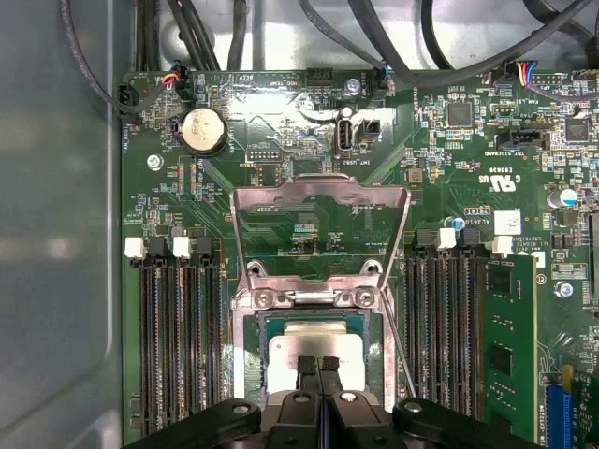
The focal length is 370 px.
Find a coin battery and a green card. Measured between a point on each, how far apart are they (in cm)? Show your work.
Coin battery: pixel (203, 129), depth ≈ 17.1 cm
Green card: pixel (511, 345), depth ≈ 15.3 cm
Difference in the image plane ≈ 16.3 cm
Depth difference = 17.1 − 15.3 = 1.8 cm
Straight-line distance = √(difference in the image plane² + depth difference²) = √(16.3² + 1.8²) = 16.4 cm
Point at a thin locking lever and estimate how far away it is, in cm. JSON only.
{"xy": [399, 345], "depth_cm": 17.4}
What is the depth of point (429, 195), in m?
0.18
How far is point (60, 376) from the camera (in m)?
0.13
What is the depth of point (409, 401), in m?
0.11
